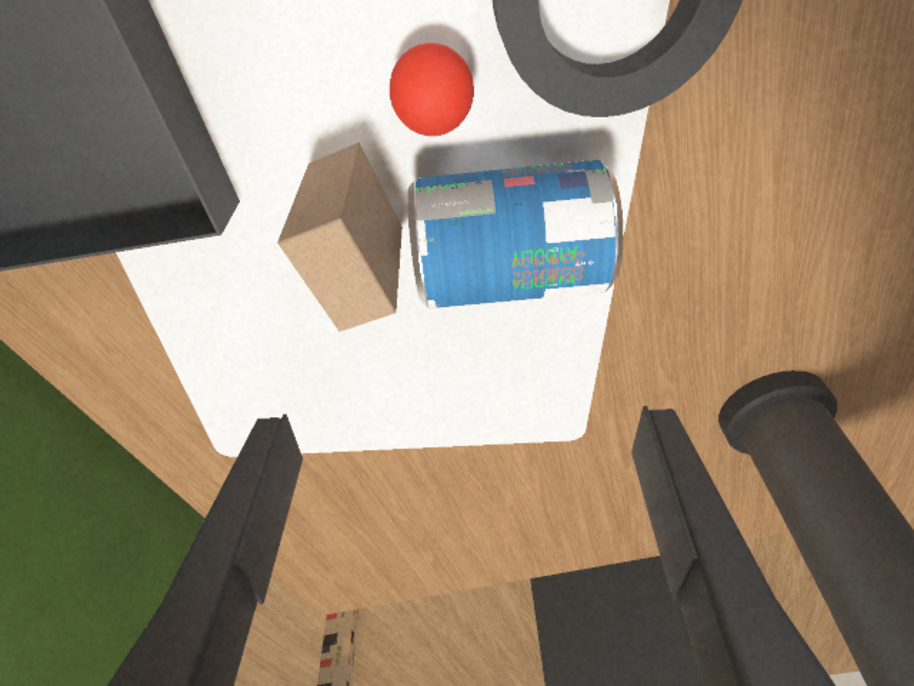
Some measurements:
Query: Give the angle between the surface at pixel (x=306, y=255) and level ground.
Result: ~0 degrees
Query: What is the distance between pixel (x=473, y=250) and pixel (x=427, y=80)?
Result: ~3.2 inches
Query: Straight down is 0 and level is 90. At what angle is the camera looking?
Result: ~41 degrees
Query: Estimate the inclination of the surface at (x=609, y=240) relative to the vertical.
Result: ~70 degrees
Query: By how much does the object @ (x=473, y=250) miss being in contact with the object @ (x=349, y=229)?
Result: ~0.4 inches
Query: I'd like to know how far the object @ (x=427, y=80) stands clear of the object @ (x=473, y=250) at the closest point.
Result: ~0.8 inches
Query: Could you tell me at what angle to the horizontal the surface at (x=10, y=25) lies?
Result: ~0 degrees
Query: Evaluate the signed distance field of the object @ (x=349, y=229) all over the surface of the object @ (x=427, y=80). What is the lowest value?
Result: ~1.3 inches
